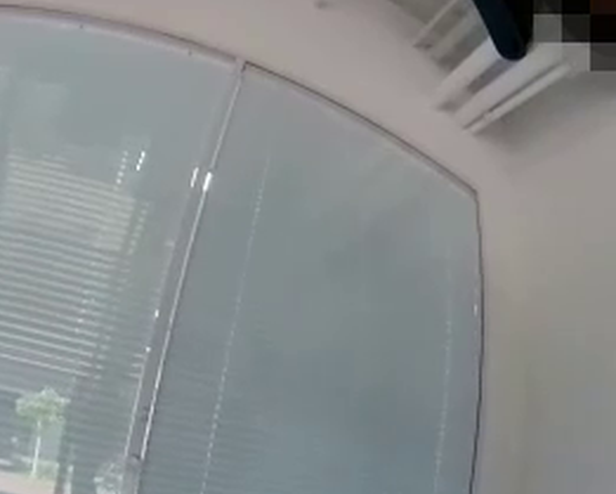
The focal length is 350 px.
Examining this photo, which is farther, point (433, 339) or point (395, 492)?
point (433, 339)

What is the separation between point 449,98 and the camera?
1.714 m

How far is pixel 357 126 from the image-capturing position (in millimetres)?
1384

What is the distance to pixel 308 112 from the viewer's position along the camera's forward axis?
1.290 meters

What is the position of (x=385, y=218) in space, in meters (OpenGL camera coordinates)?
(0.254, 0.097, -1.235)

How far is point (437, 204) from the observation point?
1.420m

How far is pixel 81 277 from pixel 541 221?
1689 mm

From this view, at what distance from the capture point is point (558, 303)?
126.7cm

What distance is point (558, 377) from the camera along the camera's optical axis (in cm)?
112.2

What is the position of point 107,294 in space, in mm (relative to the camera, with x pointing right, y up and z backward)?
(-432, -79, -706)

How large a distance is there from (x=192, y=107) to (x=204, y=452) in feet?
3.146

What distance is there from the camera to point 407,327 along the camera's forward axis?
42.56 inches

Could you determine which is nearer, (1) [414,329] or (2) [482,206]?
(1) [414,329]

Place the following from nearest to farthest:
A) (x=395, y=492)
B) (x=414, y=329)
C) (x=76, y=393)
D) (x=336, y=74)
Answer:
(x=76, y=393), (x=395, y=492), (x=414, y=329), (x=336, y=74)

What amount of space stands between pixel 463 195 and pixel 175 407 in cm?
139.6

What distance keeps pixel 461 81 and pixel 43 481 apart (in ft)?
6.671

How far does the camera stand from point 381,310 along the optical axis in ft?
3.460

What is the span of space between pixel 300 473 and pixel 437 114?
161.9cm

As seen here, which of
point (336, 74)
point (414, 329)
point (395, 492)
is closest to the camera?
point (395, 492)

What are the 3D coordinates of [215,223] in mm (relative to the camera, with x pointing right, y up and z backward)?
(-231, 66, -924)

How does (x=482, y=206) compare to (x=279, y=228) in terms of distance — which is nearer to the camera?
(x=279, y=228)

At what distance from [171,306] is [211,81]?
0.771 meters

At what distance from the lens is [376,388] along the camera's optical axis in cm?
92.8
